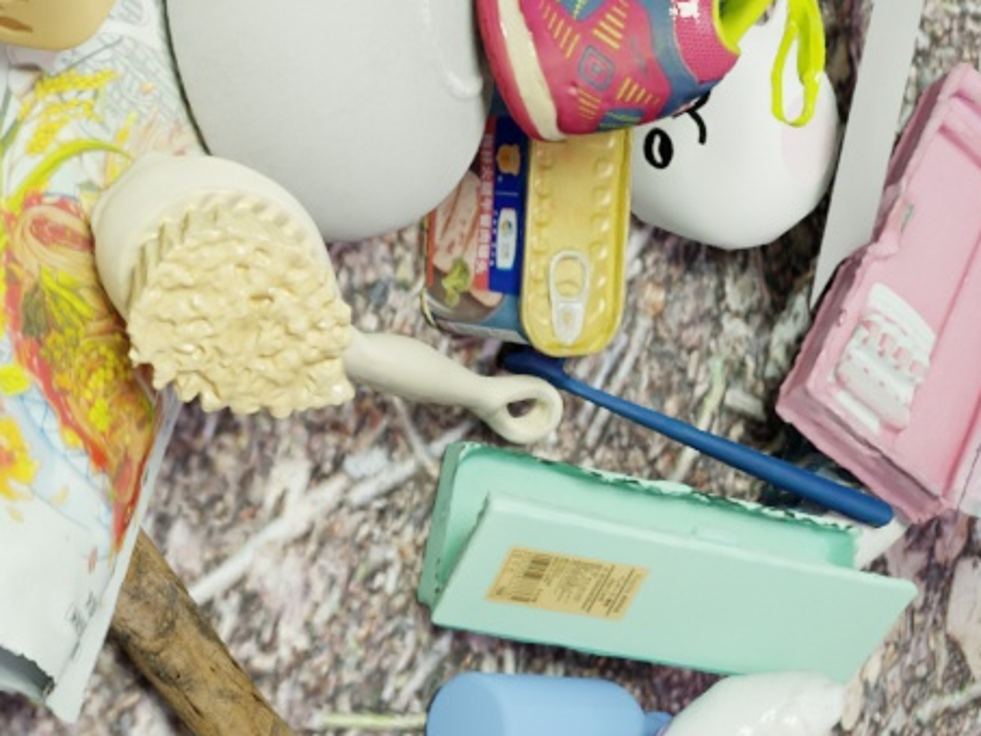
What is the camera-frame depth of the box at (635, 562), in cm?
77.1
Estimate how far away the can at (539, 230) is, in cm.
73.2
